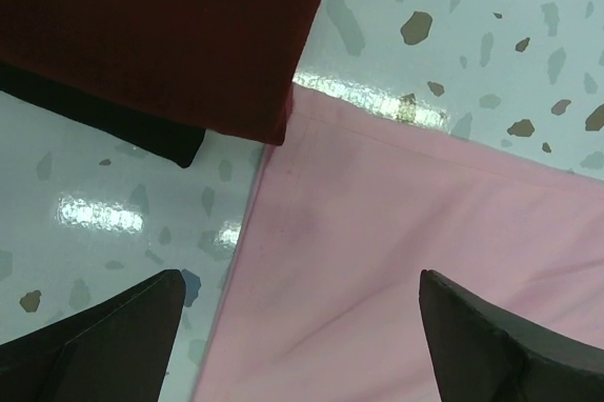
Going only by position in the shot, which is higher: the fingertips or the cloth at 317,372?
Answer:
the fingertips
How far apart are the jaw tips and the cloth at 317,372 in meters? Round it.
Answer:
0.13
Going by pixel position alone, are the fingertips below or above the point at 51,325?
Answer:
above
